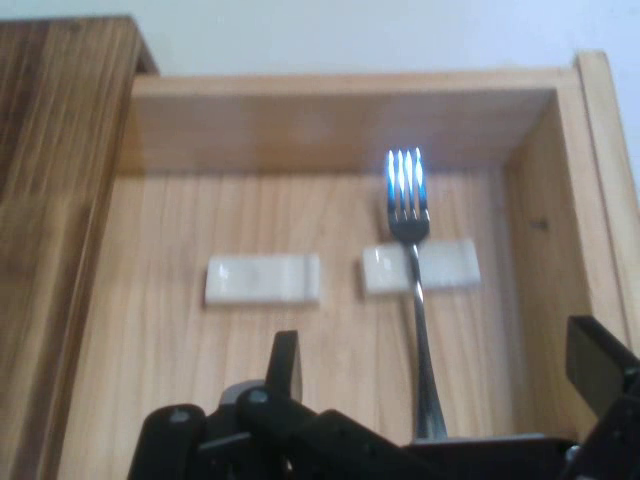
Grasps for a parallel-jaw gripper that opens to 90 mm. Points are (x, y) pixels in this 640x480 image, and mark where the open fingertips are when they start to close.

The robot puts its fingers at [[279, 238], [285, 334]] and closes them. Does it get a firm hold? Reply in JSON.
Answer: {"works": true}

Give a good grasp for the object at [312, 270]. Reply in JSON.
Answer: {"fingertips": [[263, 324], [265, 248]]}

